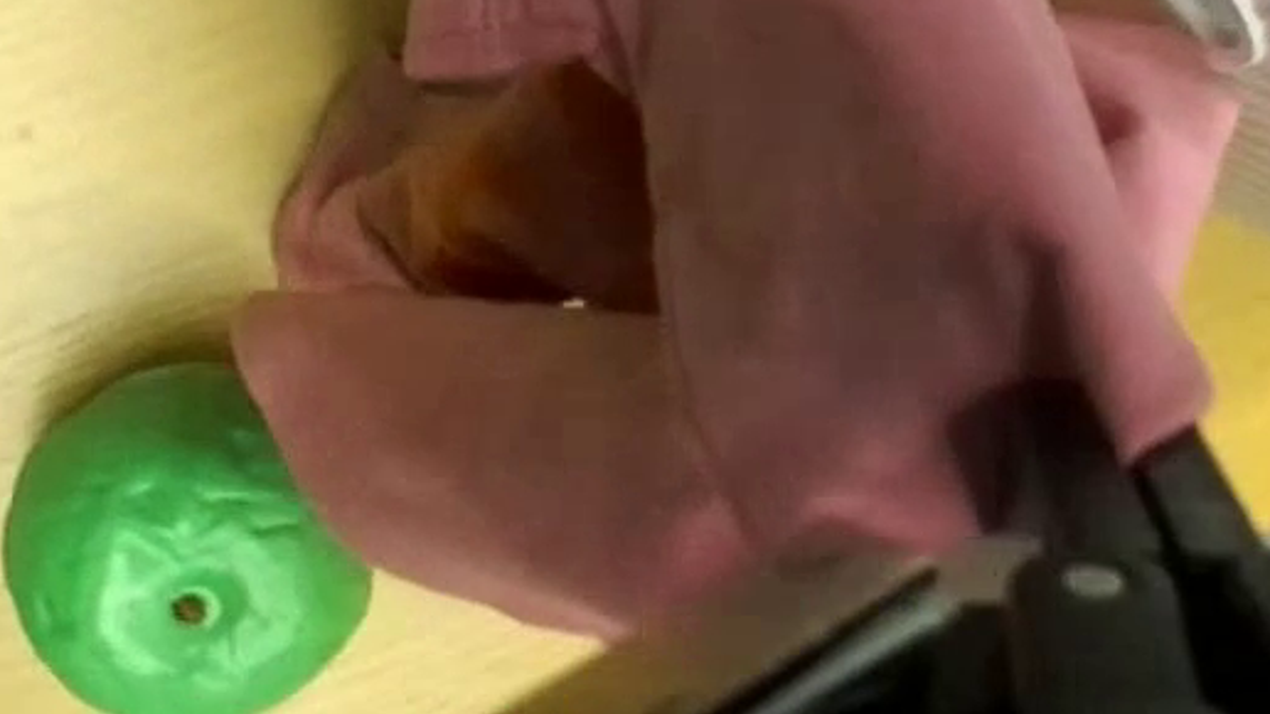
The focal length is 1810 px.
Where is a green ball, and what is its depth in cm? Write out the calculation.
Location: (193, 594)
Edges: (71, 414), (265, 707)
Size in pixels = √((265 - 71)² + (707 - 414)²) = 351 px
Actual size ≈ 7.4 cm
Distance = focal length × actual size / size in pixels = 1810 × 7.4 / 351 = 38.2 cm
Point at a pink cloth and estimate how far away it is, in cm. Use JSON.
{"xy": [751, 126], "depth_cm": 17.9}
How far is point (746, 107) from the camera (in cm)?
17.9
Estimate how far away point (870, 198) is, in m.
0.17
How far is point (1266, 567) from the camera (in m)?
0.13
